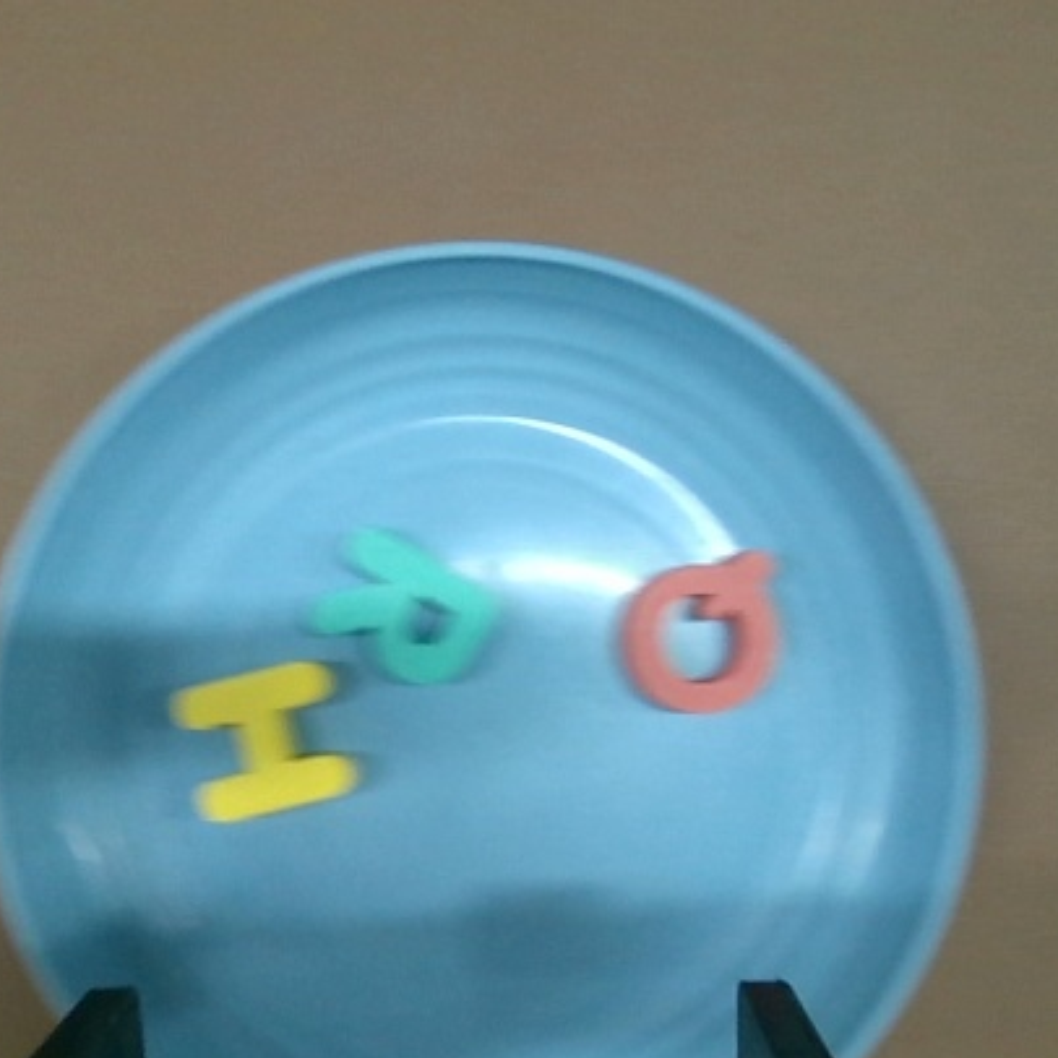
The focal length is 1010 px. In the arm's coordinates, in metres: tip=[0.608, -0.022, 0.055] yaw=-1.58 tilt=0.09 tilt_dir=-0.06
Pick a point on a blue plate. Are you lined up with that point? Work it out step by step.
Blue plate: at (436, 962)
Where the gripper would land: (455, 896)
Offset right in the image ≈ -0.005 m
Offset up in the image ≈ -0.014 m
Image right, in the arm's axes = (cos(yaw), sin(yaw)) = (cos(-1.58), sin(-1.58)) = (-0.009, -1.000)
Image up, in the arm's axes = (-sin(yaw), cos(yaw)) = (1.000, -0.009)
Move = offset right · image right + offset up · image up = -0.005 · (-0.009, -1.000) + (-0.014) · (1.000, -0.009) = (-0.014, 0.005) m
Goal = tip + move = (0.608, -0.022) + (-0.014, 0.005) = (0.594, -0.017) m
Length of the move = √((-0.014)² + 0.005²) = 0.015 m
Lined up (within 0.02 m)? 0.015 < 0.02, so yes
